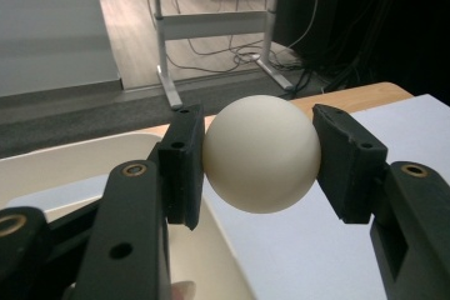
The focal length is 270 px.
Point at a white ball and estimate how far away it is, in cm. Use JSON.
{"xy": [261, 153], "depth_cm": 9.5}
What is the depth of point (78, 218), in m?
0.073
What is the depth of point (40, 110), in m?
1.546
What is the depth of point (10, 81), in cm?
154.3
